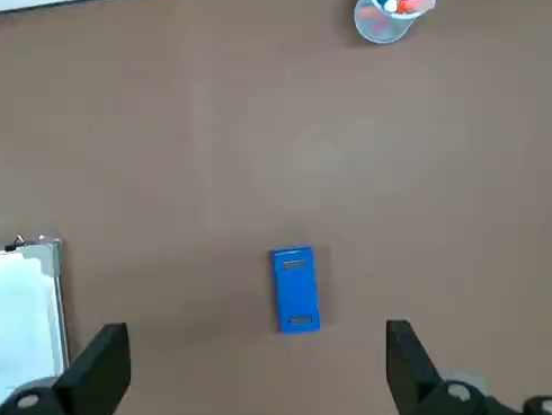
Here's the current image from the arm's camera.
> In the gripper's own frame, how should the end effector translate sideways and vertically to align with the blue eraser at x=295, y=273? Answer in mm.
Right 20 millimeters and down 125 millimeters.
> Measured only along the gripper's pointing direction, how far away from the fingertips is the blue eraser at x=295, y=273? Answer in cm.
39.9 centimeters.
